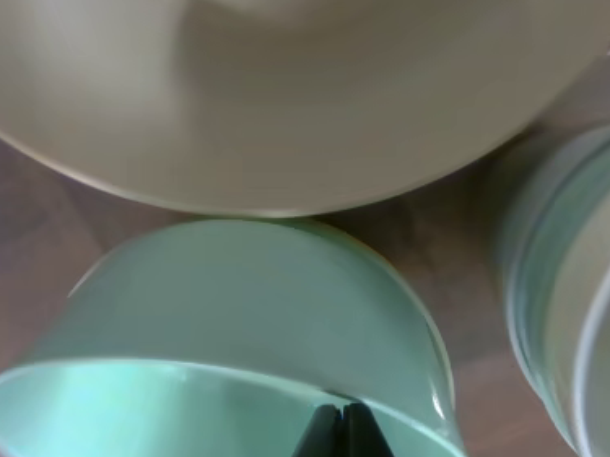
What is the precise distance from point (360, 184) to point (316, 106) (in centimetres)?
3.8

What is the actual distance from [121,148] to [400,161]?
7.3 centimetres

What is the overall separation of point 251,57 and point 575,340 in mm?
131

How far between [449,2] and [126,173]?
0.100 m

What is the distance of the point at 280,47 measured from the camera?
17.1cm

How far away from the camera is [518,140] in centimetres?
18.6

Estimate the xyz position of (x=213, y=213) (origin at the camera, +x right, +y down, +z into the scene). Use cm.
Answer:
(-2.2, -0.3, 13.0)

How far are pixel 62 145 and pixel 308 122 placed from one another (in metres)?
0.063

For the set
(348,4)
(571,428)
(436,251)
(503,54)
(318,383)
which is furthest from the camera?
(436,251)

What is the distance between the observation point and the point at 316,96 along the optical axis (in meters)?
0.158

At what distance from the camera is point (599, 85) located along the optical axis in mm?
181

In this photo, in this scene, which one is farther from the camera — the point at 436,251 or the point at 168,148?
the point at 436,251

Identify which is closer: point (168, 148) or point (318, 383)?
point (318, 383)

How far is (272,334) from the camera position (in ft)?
0.357

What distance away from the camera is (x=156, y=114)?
159mm

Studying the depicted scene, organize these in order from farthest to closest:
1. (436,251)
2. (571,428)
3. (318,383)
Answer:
(436,251) > (318,383) > (571,428)

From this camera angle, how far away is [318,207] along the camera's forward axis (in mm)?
127

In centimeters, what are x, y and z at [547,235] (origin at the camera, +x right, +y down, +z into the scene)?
(4.7, 0.1, 9.8)

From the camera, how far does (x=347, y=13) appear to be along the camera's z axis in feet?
0.547

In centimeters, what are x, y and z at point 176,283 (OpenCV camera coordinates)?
(-2.8, 1.2, 11.8)

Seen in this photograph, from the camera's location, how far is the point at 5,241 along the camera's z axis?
0.218m

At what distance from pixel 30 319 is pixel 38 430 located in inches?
3.61

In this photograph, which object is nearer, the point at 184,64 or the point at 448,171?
the point at 448,171
